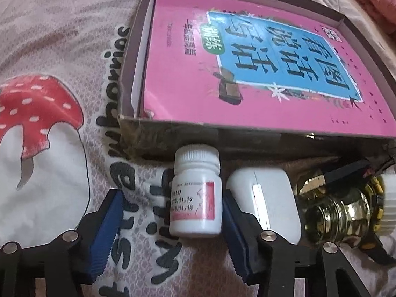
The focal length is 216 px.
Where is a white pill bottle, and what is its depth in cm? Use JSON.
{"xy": [197, 192], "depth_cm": 10.0}
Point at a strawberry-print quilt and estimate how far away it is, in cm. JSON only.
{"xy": [18, 38], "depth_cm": 16.7}
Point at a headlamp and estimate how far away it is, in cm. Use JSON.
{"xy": [340, 213], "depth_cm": 9.3}
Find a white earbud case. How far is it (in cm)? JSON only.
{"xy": [266, 196], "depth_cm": 11.2}
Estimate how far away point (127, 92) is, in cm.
11.7
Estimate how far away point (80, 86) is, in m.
0.15
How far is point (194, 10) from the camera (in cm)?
20.8
